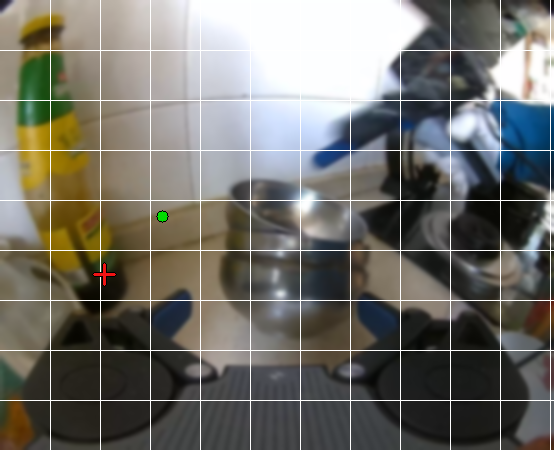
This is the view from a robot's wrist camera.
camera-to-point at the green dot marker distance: 0.300 m
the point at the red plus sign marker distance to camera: 0.204 m
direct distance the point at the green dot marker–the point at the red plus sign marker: 0.115 m
